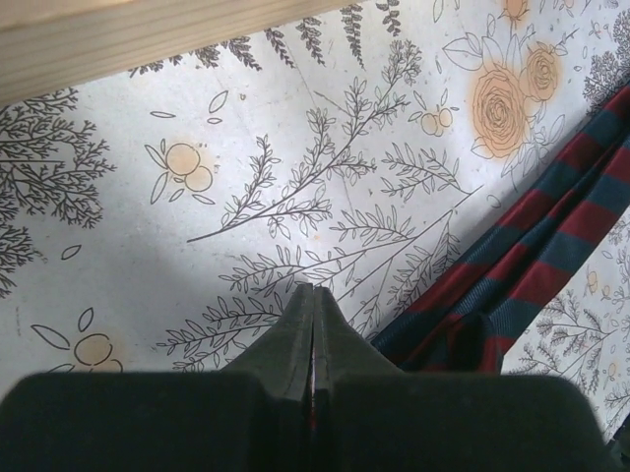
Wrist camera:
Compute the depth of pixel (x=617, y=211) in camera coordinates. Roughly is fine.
It's 24 cm away.
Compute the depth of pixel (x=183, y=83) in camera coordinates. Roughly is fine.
It's 13 cm away.
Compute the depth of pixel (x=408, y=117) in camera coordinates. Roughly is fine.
It's 17 cm away.
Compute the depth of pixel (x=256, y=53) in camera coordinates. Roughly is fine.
It's 14 cm away.
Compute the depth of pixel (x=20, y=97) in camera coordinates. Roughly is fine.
It's 11 cm away.
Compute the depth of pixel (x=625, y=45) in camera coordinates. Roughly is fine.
It's 26 cm away.
